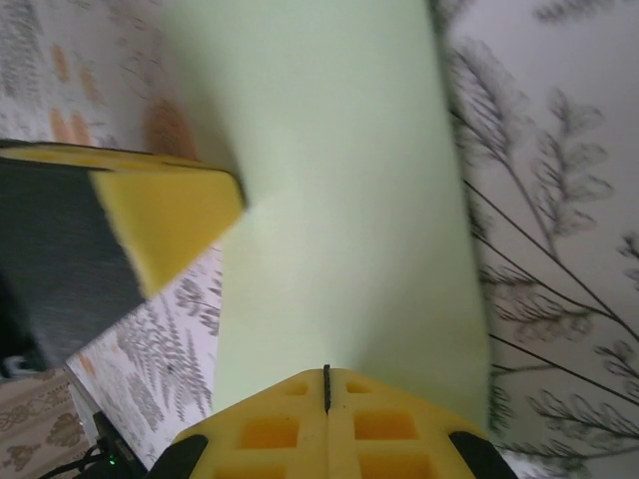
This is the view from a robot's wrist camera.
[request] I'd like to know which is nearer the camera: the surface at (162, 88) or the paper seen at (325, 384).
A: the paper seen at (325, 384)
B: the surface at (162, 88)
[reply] A: the paper seen at (325, 384)
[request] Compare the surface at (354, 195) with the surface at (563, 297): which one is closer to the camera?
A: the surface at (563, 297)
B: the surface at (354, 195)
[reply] A: the surface at (563, 297)
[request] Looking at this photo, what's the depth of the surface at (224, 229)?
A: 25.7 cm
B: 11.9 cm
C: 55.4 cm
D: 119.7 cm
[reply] B: 11.9 cm
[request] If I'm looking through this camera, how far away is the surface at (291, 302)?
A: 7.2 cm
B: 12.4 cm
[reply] B: 12.4 cm
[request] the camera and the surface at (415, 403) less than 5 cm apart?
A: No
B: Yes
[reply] A: No
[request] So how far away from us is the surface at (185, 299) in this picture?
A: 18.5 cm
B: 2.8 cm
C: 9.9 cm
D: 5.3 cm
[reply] A: 18.5 cm
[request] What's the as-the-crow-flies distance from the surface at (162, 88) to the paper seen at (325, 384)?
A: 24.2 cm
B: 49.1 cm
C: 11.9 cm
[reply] C: 11.9 cm
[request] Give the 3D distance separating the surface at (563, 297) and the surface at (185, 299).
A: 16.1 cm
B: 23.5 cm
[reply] A: 16.1 cm
